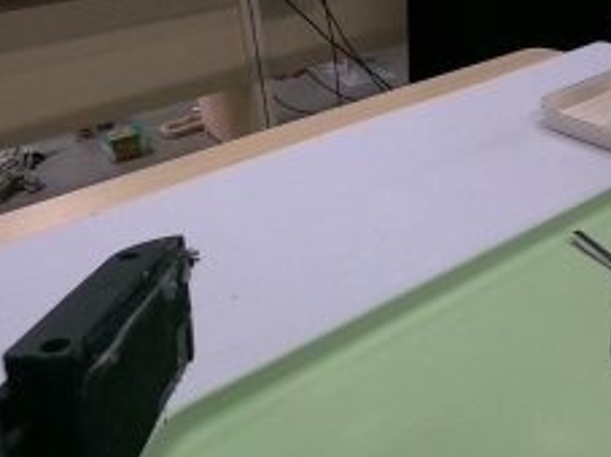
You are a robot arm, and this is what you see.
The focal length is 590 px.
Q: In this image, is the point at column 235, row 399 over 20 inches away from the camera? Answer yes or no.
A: No.
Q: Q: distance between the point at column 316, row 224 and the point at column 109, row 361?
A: My estimate is 12.7 inches.
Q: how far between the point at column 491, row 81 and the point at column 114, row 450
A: Straight line: 23.5 inches.
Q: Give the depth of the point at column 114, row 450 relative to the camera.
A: About 2.9 inches from the camera.
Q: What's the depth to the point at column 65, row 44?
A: It's about 61.1 inches away.
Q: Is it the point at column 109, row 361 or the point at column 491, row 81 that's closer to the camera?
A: The point at column 109, row 361.
